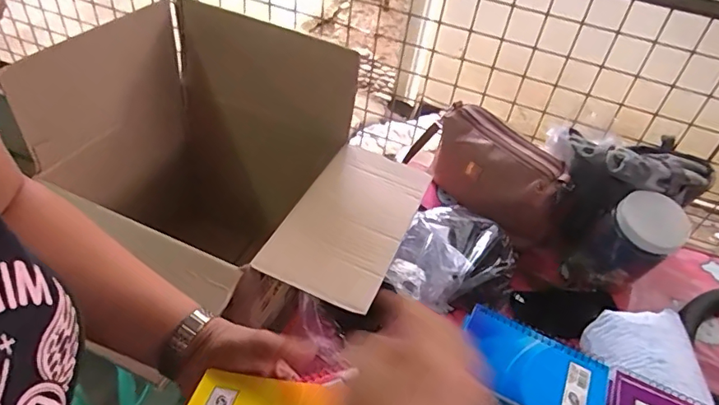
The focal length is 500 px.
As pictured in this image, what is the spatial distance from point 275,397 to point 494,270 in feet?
1.440

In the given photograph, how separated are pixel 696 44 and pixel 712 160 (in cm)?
20.6

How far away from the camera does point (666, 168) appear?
71.8cm

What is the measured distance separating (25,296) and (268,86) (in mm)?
524

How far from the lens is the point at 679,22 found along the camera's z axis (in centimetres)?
73.2

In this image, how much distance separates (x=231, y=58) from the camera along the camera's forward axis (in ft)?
2.420

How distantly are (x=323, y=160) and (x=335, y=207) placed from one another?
0.142 m

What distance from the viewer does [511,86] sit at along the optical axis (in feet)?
2.901

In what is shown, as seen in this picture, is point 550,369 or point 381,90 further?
point 381,90

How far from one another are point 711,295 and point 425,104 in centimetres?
57.5

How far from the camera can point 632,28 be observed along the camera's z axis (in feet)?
2.486

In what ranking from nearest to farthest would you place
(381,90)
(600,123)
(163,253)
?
(163,253)
(600,123)
(381,90)

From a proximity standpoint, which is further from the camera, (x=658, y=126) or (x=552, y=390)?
(x=658, y=126)

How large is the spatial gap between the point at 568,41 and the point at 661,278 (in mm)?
424

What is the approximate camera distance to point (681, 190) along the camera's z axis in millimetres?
758

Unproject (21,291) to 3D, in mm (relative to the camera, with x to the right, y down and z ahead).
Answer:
(-180, 48, 267)

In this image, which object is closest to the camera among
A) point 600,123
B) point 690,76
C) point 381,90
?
point 690,76

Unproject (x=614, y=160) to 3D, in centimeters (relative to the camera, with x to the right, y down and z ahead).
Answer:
(37.5, -6.2, 73.8)

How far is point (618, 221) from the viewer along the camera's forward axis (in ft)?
2.366

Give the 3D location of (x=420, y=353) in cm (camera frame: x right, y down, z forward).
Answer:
(3.7, 9.1, 30.0)

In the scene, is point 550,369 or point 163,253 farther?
point 163,253

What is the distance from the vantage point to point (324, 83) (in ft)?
2.301

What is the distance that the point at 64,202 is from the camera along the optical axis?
42.9 cm
